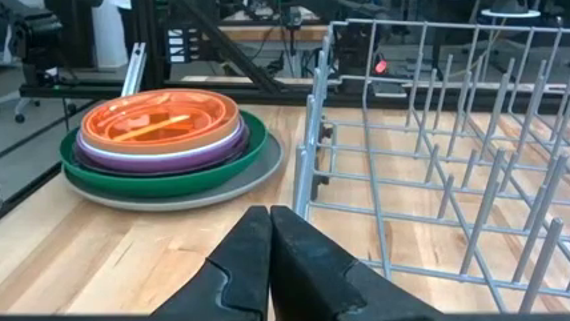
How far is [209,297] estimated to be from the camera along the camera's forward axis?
62 mm

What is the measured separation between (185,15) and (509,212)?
57.0 cm

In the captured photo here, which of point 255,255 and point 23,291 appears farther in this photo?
point 23,291

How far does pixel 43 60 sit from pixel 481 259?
2.637ft

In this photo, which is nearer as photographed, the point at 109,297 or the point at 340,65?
the point at 109,297

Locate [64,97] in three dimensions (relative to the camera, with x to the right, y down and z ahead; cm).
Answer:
(-43.7, -12.4, 81.7)

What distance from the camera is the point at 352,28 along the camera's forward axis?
697 mm

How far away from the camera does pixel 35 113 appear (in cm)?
329.0

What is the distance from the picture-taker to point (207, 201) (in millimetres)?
428

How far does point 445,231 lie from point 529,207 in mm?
97

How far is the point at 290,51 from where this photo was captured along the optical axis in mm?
2067

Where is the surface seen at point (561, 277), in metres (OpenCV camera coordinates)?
(0.207, 0.088, 0.350)

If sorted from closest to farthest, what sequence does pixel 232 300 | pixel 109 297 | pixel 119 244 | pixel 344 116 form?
pixel 232 300
pixel 109 297
pixel 119 244
pixel 344 116

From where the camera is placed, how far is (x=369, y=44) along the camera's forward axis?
27.09 inches

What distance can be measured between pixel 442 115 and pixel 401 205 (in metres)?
0.321

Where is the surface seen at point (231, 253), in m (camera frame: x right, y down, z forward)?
(-0.010, 0.017, 0.077)

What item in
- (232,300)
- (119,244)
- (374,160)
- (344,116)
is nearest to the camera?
(232,300)

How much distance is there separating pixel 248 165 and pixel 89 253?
18.8 cm

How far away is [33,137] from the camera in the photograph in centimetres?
270.8

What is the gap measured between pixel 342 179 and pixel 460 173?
0.444ft

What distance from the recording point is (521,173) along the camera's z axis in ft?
1.701

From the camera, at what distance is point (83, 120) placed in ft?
1.541

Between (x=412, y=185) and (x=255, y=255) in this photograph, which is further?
(x=412, y=185)
